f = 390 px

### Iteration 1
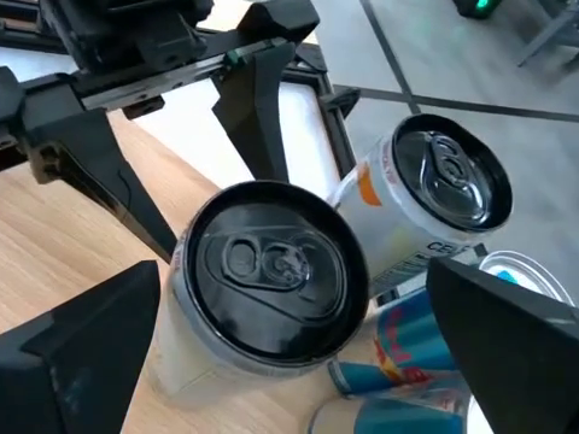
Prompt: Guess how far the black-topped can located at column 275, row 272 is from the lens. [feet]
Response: 0.4

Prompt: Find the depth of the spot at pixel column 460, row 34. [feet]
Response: 9.1

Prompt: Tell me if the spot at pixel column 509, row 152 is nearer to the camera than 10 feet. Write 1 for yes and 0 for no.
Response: 1


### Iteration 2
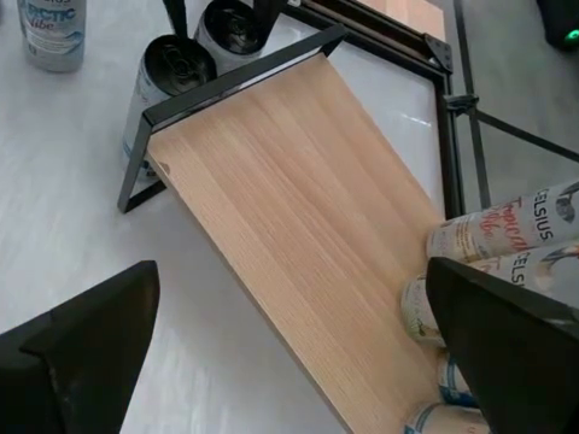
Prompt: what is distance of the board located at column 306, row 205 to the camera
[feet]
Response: 1.0

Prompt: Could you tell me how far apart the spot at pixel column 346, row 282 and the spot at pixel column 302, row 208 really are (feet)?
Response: 0.2

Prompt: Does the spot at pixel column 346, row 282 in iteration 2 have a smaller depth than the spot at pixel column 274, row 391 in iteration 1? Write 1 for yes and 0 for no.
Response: 0

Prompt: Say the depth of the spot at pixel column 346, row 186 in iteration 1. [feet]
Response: 0.6

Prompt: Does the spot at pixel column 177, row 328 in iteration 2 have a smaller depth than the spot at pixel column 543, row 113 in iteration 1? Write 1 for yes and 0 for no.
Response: 1

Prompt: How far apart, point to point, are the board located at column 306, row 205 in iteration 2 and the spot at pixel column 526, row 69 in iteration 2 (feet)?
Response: 9.6

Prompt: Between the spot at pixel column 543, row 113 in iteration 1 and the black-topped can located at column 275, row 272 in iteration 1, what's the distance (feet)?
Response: 10.1

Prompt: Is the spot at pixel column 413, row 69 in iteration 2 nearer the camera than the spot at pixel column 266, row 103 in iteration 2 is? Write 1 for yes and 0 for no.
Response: 0

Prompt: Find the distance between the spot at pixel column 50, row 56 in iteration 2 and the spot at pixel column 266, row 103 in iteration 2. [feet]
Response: 0.7

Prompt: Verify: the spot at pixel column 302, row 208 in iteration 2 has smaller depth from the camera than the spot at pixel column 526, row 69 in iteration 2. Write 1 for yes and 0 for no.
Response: 1

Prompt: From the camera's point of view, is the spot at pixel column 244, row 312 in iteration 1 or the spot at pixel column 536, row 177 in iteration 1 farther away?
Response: spot at pixel column 536, row 177 in iteration 1

